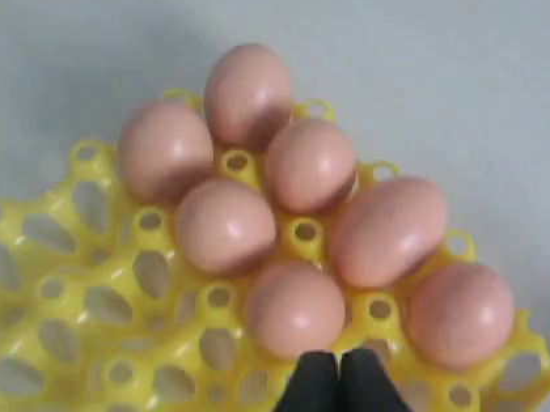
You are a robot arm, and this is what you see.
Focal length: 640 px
real distance point (381, 41) to point (53, 192): 20.8cm
nearer the camera, point (407, 272) or point (39, 158): Point (407, 272)
point (53, 192)-point (189, 224) closer to camera: Point (189, 224)
deeper of point (381, 41) and point (60, 298): Point (381, 41)
point (118, 183) depth (from camera): 30.5cm
